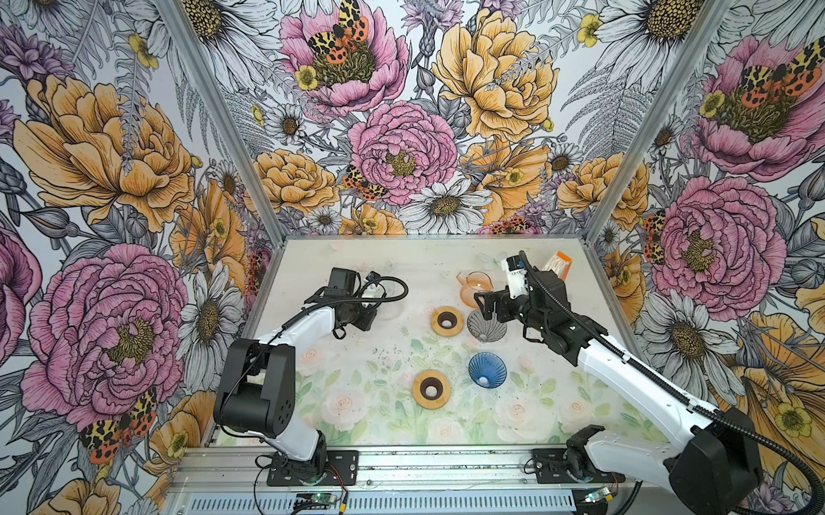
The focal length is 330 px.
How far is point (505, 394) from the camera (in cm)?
86.6
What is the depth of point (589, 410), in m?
0.84
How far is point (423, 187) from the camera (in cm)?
111.2
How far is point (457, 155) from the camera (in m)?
1.03
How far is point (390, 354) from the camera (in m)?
0.94
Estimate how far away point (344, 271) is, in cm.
75.0
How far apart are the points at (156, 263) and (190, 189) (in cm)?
20.7
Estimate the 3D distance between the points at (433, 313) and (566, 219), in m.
0.64
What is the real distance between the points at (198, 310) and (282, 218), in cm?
48.5
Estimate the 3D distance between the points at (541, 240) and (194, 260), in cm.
110.7
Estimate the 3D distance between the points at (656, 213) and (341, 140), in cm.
94.6
